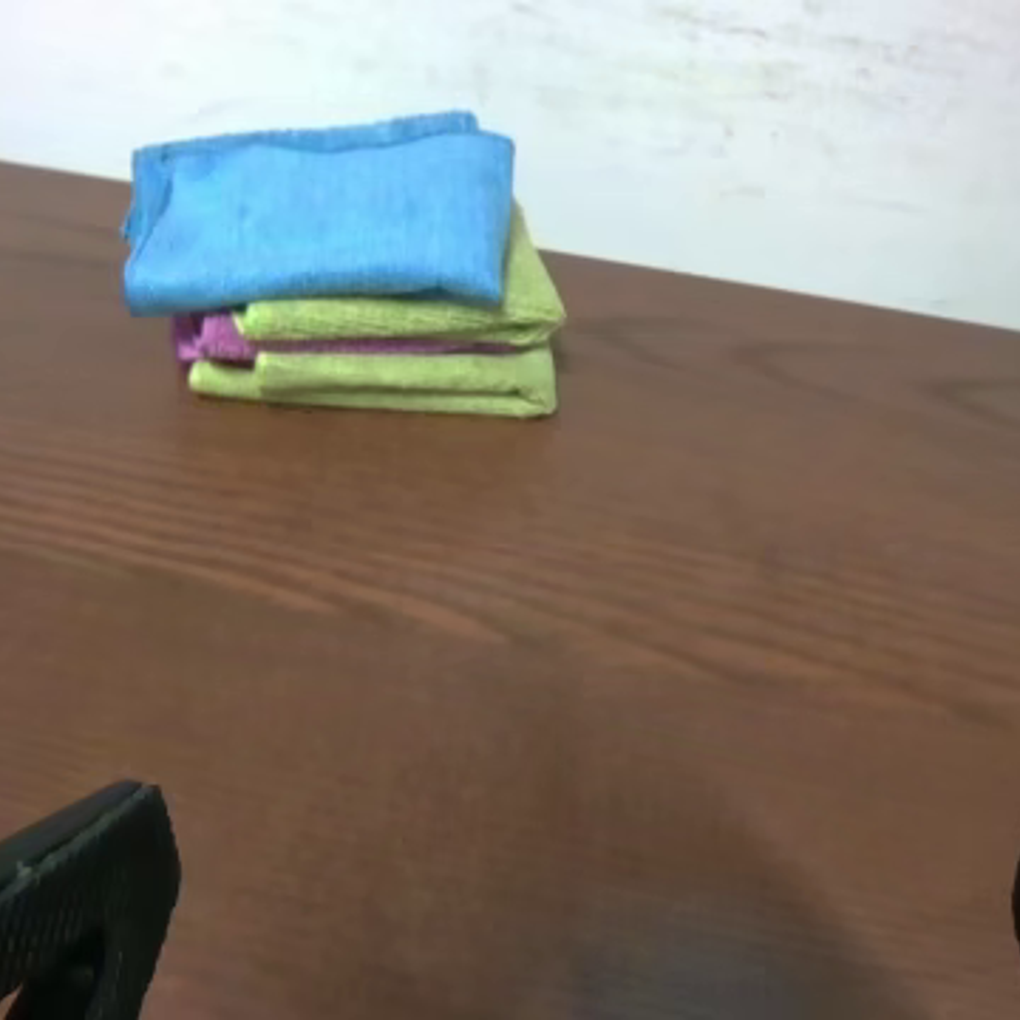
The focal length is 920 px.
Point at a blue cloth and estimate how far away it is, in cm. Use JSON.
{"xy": [341, 211], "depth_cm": 40.7}
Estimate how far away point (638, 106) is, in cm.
58.0
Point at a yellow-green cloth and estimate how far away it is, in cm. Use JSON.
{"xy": [460, 383], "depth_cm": 43.0}
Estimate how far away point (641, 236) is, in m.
0.62
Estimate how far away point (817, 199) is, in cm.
60.0
